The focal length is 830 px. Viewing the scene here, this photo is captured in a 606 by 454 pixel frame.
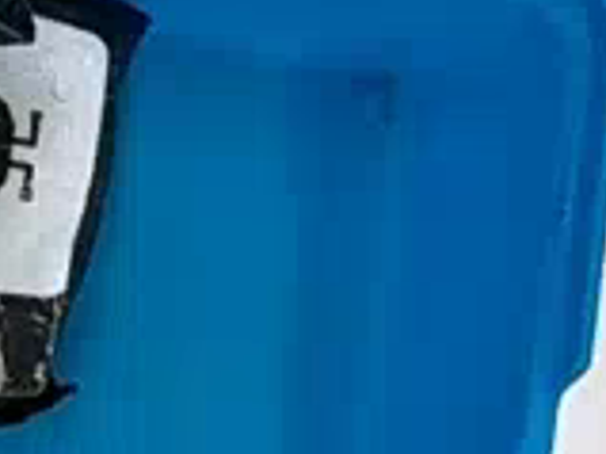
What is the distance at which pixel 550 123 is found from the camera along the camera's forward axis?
23.8 centimetres

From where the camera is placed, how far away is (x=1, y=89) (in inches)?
7.67

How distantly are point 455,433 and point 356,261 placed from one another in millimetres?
67

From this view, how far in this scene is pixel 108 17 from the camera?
0.219m

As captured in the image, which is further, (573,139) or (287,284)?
(287,284)

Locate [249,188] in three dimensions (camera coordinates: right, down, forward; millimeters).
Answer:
(-17, -12, 265)

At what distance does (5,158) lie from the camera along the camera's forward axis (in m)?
0.195

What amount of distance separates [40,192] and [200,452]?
107 mm

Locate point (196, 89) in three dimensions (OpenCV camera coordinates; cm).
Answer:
(-3.2, -4.1, 25.4)

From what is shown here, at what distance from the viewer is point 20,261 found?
0.651 feet

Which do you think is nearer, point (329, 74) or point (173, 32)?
point (173, 32)

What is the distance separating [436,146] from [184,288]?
0.093 meters

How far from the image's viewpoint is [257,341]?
0.270 metres

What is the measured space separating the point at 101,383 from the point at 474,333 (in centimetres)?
11.5

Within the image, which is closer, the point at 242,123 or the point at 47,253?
the point at 47,253

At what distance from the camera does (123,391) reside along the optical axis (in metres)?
0.250

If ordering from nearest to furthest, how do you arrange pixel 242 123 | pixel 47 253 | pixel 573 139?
pixel 47 253 < pixel 573 139 < pixel 242 123

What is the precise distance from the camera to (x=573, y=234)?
23.5cm

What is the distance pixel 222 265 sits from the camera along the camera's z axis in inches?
10.34

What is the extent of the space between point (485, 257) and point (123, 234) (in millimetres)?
110

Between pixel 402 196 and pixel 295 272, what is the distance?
45 mm

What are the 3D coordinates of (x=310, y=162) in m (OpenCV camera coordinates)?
(0.003, -0.021, 0.274)

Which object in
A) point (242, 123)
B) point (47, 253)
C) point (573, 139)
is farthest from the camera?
point (242, 123)
